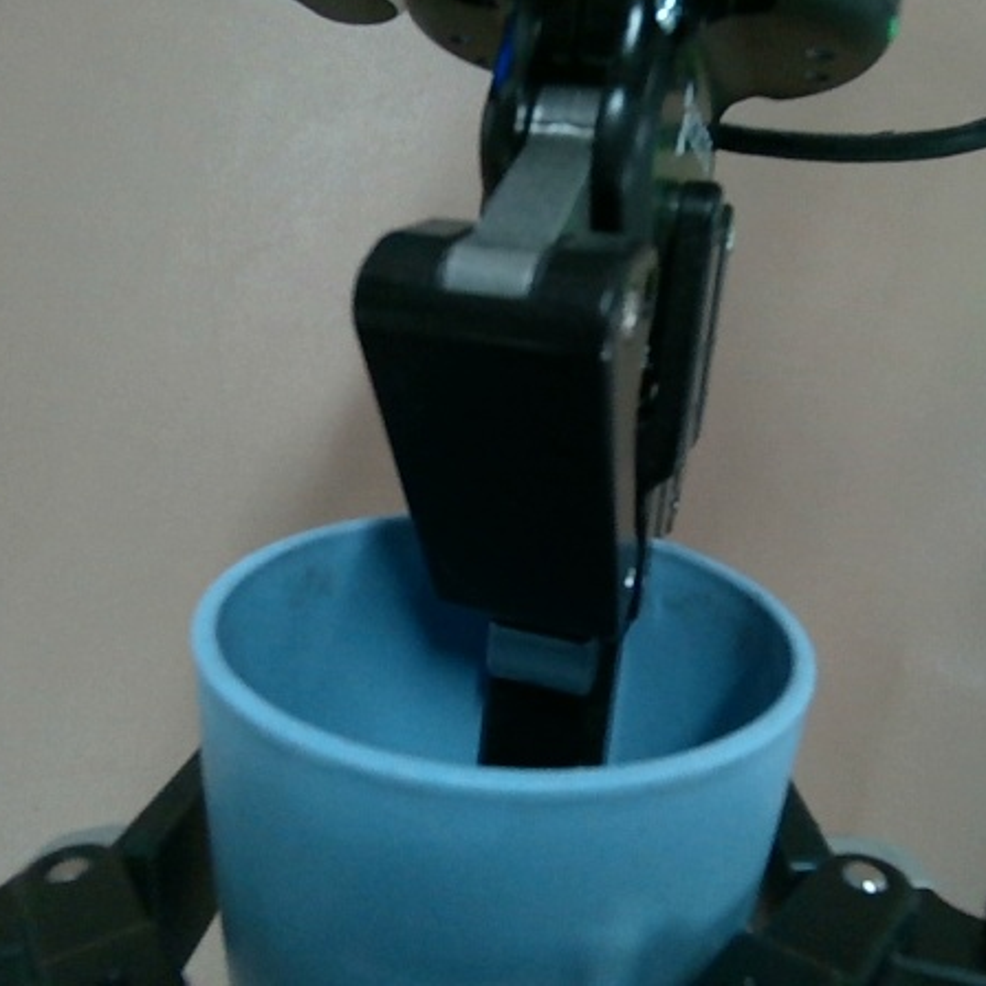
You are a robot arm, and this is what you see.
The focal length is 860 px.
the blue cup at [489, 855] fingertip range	0.084 metres
